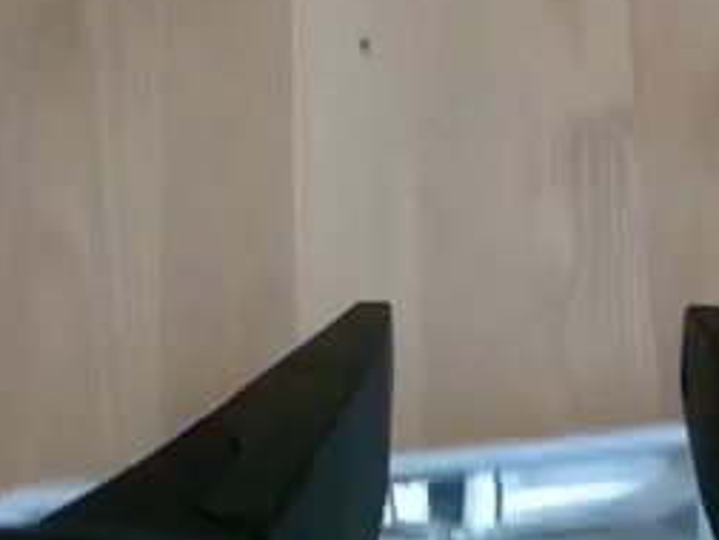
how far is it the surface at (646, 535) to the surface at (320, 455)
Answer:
approx 308 mm
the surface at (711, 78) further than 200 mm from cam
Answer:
Yes
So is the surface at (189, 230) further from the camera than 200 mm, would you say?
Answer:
Yes
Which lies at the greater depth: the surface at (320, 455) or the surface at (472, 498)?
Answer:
The surface at (472, 498) is deeper.
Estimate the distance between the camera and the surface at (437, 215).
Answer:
I'd estimate 356 mm.
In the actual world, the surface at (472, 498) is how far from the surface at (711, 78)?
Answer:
About 198 mm apart.
